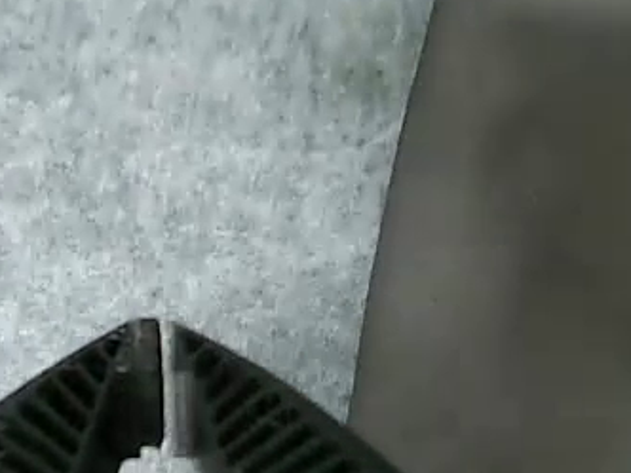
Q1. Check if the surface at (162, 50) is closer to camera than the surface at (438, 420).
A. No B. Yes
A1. B. Yes

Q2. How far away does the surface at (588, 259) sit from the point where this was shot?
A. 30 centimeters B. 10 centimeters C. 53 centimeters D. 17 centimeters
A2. D. 17 centimeters

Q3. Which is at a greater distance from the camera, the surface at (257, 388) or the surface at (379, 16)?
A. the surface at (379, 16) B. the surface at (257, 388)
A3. A. the surface at (379, 16)

